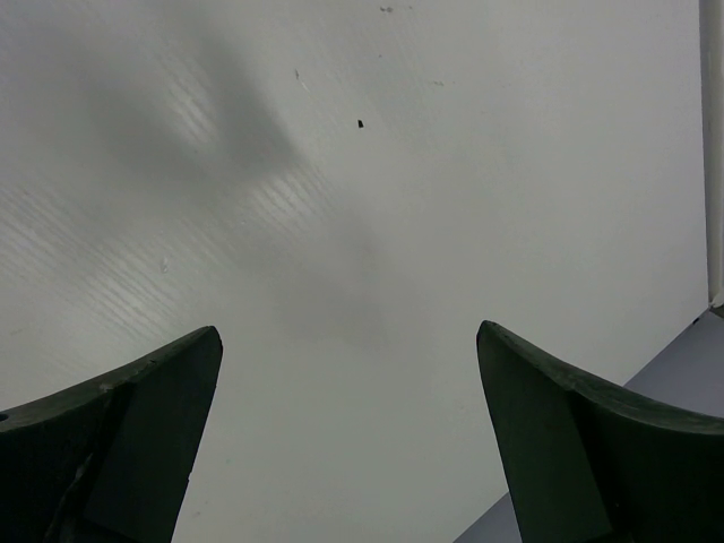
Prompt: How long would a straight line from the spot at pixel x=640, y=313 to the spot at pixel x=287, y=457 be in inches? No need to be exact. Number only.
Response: 14

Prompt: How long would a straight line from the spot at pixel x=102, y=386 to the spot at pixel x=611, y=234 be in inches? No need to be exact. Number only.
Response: 14

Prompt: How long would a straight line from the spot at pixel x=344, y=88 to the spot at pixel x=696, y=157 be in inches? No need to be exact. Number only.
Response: 12

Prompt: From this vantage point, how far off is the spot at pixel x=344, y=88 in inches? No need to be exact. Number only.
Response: 8

